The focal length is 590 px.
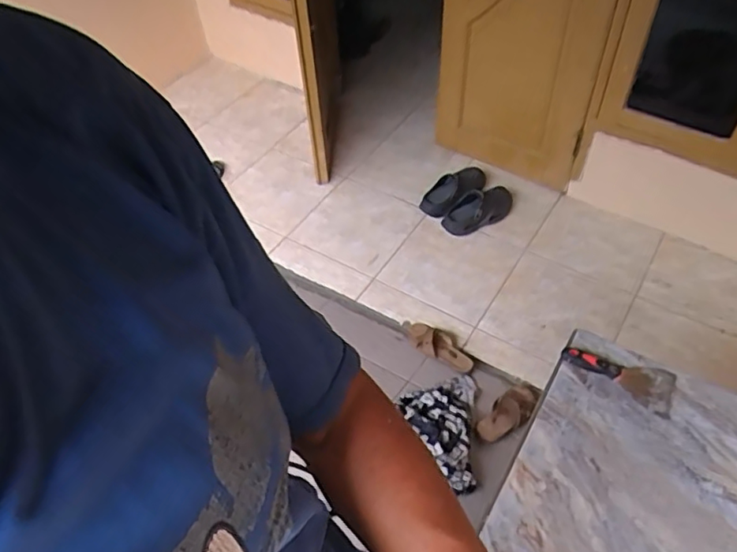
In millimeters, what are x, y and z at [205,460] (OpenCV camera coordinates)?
(-61, 70, 221)

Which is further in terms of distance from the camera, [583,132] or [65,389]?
[583,132]

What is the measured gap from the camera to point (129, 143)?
245mm

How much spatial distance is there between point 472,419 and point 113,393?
1567 mm

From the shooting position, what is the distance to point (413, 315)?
1919 millimetres

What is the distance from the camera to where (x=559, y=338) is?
1.886 meters

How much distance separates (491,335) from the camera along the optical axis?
1880 mm

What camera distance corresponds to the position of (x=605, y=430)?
3.341ft

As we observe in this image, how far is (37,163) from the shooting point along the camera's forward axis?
0.214 m

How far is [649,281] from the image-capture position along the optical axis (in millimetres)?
2035

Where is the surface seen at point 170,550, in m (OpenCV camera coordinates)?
(-0.067, 0.092, 0.197)

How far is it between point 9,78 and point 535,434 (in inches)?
39.26

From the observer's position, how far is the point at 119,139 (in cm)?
24.2

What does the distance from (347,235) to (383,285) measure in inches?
9.03

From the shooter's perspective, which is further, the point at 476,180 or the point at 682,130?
the point at 476,180

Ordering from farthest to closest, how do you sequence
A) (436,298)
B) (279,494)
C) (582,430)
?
(436,298)
(582,430)
(279,494)

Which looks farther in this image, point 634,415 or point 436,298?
point 436,298

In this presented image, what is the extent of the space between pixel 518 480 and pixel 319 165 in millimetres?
1582

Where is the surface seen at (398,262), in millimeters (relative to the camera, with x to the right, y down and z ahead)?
(109, -48, 2153)

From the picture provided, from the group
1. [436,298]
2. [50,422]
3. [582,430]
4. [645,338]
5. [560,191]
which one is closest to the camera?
[50,422]

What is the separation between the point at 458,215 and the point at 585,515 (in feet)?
4.552

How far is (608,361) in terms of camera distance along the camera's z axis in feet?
3.547

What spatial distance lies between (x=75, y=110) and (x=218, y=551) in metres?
0.177
